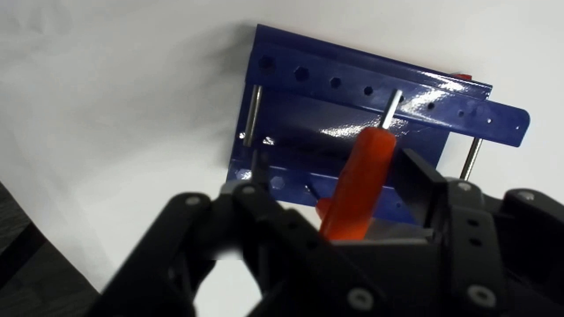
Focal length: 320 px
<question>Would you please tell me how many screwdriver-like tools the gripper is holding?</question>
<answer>The gripper is holding one screwdriver-like tool.</answer>
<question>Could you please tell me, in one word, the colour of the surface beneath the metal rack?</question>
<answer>White</answer>
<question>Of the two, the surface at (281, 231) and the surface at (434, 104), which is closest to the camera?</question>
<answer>surface at (281, 231)</answer>
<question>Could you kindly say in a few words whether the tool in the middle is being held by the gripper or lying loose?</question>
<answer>Held by the gripper</answer>
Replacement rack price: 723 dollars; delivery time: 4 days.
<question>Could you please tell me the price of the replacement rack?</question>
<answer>The replacement rack costs 723 dollars.</answer>
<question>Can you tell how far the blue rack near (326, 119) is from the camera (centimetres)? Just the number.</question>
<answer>21.5</answer>
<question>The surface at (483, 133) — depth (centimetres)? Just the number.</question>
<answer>21.1</answer>
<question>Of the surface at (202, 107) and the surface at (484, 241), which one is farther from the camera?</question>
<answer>surface at (202, 107)</answer>
